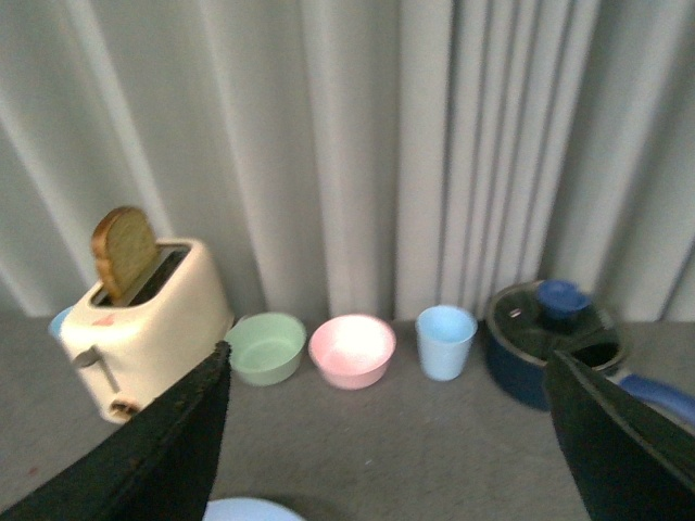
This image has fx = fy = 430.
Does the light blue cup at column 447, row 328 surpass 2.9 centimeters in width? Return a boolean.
True
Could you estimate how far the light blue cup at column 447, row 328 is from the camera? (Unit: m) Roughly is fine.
About 0.60 meters.
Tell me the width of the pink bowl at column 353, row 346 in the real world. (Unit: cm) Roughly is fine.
About 11 centimeters.
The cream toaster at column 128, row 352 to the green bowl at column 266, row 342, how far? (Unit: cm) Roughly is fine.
About 22 centimeters.
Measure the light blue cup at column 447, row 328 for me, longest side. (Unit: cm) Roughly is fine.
About 10 centimeters.
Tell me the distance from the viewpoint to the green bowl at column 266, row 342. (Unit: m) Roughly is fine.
About 0.65 meters.
